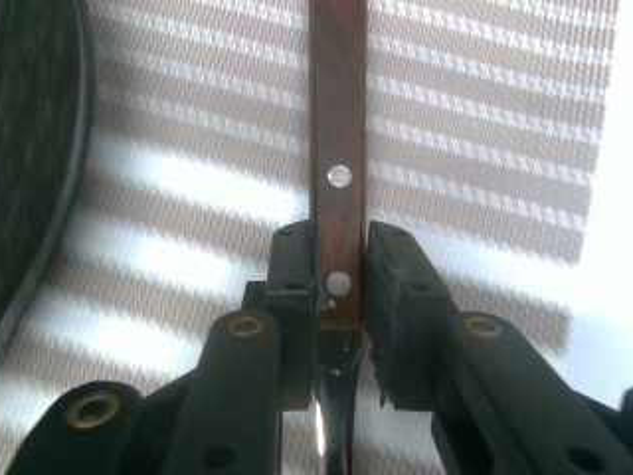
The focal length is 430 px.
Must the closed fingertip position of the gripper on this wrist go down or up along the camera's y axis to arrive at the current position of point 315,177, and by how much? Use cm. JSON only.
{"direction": "up", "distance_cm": 2.0}

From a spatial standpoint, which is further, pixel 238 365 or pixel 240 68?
pixel 240 68

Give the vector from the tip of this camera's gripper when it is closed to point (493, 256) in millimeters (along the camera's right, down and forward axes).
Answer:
(43, -1, 3)

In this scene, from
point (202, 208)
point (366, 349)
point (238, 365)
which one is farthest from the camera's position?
point (202, 208)

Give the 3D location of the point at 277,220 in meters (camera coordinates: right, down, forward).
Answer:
(-0.010, -0.004, 0.115)

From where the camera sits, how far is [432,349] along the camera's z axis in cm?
7.5

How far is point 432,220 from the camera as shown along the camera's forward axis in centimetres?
11.7

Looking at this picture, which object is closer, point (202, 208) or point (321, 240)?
point (321, 240)

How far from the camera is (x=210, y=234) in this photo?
4.45 inches

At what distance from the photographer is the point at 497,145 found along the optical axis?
122 millimetres

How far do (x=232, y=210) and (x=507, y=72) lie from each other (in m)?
0.088

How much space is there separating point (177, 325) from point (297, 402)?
45 millimetres

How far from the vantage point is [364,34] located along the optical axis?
0.333ft

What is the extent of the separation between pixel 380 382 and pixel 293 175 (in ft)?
0.197

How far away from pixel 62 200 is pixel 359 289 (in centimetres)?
6.7

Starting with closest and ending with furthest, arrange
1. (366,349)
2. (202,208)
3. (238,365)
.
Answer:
1. (238,365)
2. (366,349)
3. (202,208)

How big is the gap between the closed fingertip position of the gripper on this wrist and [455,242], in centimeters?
3.4

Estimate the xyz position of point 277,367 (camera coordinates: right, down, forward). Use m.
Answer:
(-0.005, 0.018, 0.060)

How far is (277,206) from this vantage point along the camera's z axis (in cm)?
11.5

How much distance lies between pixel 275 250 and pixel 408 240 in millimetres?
27

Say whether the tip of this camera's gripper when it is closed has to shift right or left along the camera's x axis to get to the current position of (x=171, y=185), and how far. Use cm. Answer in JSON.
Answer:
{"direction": "left", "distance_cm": 4.3}

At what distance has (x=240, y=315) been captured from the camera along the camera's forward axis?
7.1 cm

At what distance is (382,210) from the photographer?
4.53 inches

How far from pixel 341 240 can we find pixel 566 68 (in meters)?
0.091

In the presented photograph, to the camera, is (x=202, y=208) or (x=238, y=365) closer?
(x=238, y=365)

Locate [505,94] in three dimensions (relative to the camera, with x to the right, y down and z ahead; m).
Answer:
(0.054, -0.041, 0.125)

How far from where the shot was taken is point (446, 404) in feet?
0.237
